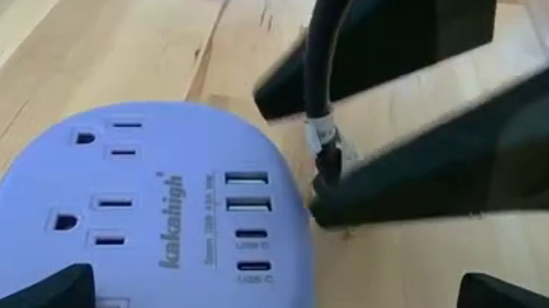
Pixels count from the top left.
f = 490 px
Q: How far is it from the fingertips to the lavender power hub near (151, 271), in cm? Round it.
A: 3cm
